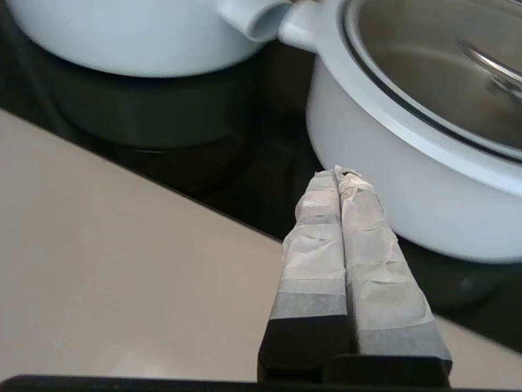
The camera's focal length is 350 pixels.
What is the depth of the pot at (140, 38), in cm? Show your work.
True span ≈ 26.7 cm
Edge pixels: (30, 38), (274, 38)
Span in the image = 274 - 30 = 244 px
Depth = focal length × true span / span in the image = 350 × 26.7 / 244 = 38.3 cm
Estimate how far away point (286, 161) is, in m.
0.354
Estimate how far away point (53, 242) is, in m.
0.271
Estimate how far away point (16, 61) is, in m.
0.383
